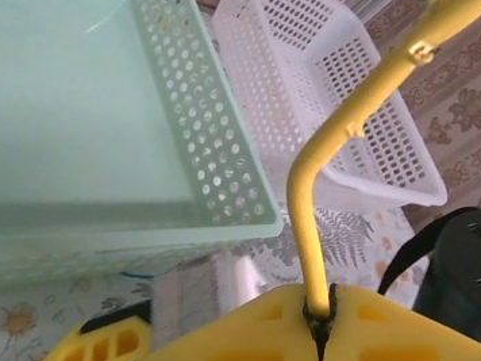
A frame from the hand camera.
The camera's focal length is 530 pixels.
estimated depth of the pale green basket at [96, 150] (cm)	43.3
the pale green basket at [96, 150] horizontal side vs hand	left
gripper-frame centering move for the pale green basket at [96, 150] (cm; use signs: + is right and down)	[-17.9, 13.9]
